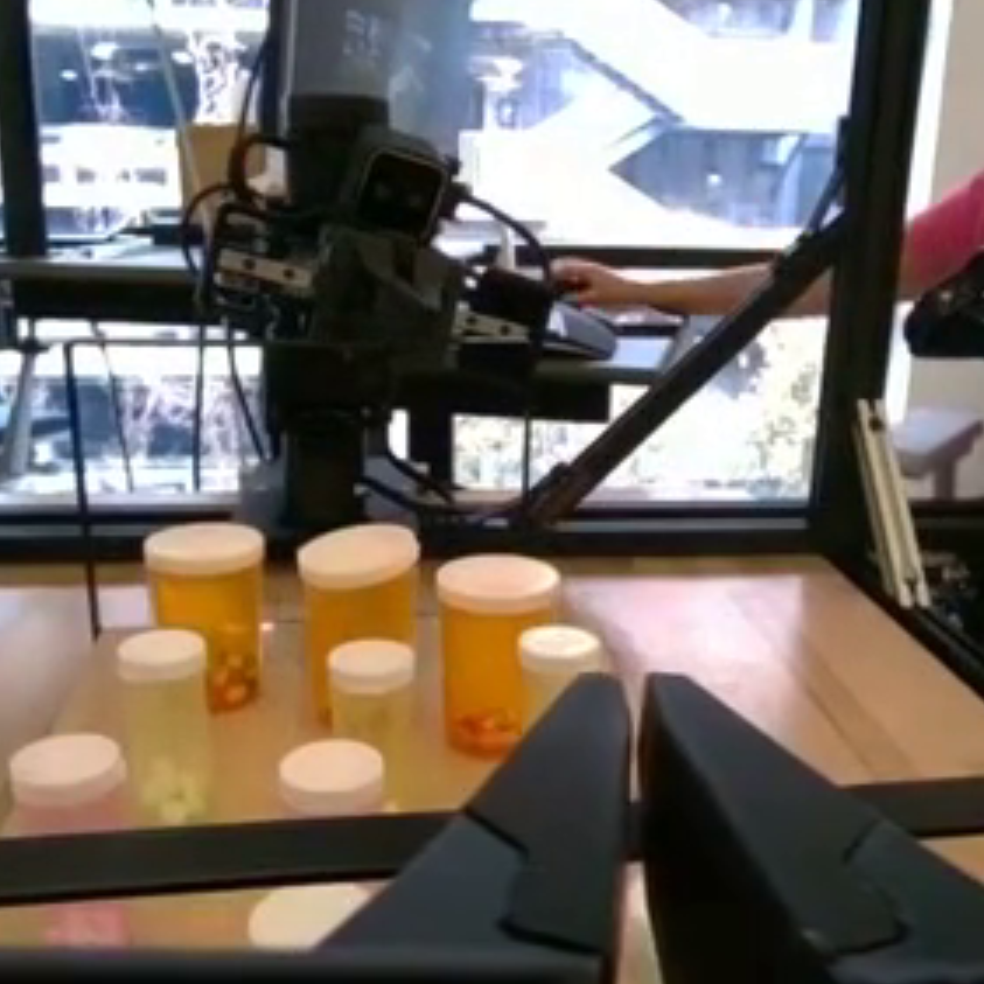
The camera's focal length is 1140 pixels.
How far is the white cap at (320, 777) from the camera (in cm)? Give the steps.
Actual size ~ 2.5 cm
Edges: (281, 777), (383, 777)
Apparent size = 383 - 281 = 102 px
Depth = focal length * actual size / apparent size = 1140 * 2.5 / 102 = 27.9 cm
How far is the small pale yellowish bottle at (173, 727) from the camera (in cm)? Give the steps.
Actual size ~ 2.6 cm
Edges: (123, 730), (207, 726)
Apparent size = sqrt((207 - 123)**2 + (730 - 726)**2) = 84 px
Depth = focal length * actual size / apparent size = 1140 * 2.6 / 84 = 35.3 cm
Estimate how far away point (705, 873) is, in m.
0.081
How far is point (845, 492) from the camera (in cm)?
79.3
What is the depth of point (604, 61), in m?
3.172
